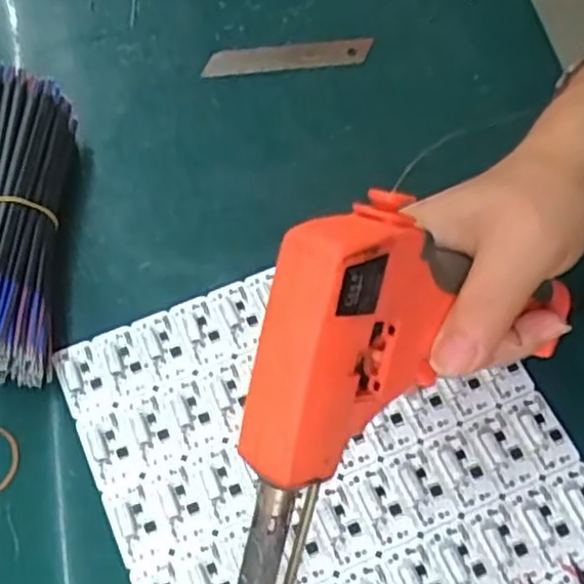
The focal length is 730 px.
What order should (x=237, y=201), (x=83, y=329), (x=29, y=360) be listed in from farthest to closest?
(x=237, y=201)
(x=83, y=329)
(x=29, y=360)

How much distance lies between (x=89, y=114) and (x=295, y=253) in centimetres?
22.1

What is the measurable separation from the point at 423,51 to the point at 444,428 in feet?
0.72

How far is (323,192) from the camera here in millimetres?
386

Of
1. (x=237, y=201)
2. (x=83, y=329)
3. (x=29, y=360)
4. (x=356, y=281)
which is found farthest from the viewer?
(x=237, y=201)

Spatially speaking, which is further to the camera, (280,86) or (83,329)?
(280,86)

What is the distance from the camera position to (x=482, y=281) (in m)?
0.25

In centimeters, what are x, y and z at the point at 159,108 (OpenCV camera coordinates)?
(-7.3, -10.1, 39.9)

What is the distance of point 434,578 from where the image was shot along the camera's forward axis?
30.7 cm

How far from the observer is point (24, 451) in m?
0.31

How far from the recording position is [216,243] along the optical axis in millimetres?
366

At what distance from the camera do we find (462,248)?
0.27 meters

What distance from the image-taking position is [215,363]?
0.34m

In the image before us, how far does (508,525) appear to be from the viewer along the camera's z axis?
0.32 meters

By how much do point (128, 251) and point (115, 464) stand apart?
0.351ft

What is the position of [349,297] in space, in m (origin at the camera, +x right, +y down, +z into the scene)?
(0.017, 0.002, 0.220)

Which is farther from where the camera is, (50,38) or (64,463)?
(50,38)

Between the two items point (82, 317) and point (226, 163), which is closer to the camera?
point (82, 317)

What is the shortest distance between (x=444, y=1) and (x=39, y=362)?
1.030ft

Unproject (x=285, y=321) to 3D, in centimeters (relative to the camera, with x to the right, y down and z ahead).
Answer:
(-0.2, 0.9, 22.5)

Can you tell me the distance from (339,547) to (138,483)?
9.0 centimetres

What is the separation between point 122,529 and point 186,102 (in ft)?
0.75

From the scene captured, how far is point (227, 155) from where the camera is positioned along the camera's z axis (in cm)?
38.9
